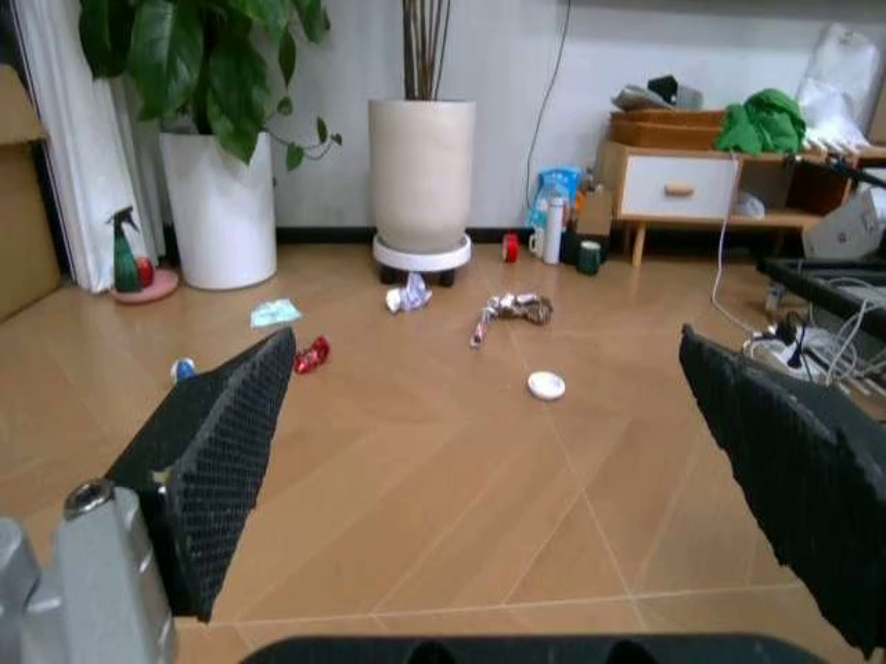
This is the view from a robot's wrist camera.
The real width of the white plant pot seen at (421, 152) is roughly 368 millimetres.
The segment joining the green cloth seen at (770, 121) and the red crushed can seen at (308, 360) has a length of 2021 millimetres.
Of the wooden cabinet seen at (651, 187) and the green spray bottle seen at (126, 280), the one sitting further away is the wooden cabinet.
